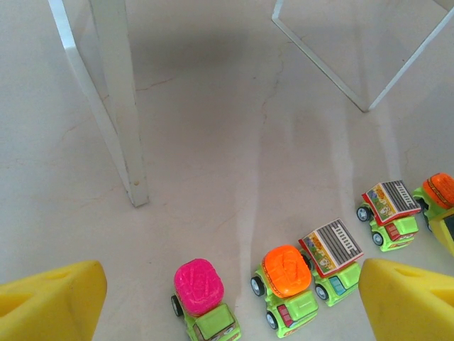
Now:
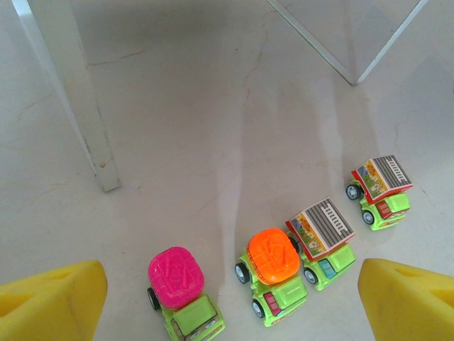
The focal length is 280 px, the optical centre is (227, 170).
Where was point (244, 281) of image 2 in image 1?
[259, 294]
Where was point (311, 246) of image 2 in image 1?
[322, 263]
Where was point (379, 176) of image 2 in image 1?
[388, 200]
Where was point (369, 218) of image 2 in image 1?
[379, 239]
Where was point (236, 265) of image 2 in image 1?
[252, 278]
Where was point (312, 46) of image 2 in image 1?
[326, 75]
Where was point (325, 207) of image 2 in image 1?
[336, 227]
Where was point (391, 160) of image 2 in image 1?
[400, 184]
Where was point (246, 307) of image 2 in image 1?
[260, 318]
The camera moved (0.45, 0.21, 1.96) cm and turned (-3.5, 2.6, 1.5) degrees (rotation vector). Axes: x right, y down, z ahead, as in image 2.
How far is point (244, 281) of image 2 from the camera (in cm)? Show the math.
In image 1: (259, 294)
Lens distortion: small
With the camera's turn undone = (259, 294) rotated by (3.5, -2.6, -1.5) degrees = (248, 273)
Disparity in y = 273 − 281 = -8 px, too small to triangulate
Depth by eye ≈ 17.3 cm
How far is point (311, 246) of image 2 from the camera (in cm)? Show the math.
In image 1: (322, 263)
Lens distortion: small
With the camera's turn undone = (322, 263) rotated by (3.5, -2.6, -1.5) degrees = (309, 241)
Disparity in y = 241 − 246 = -5 px, too small to triangulate
Depth by eye ≈ 17.6 cm
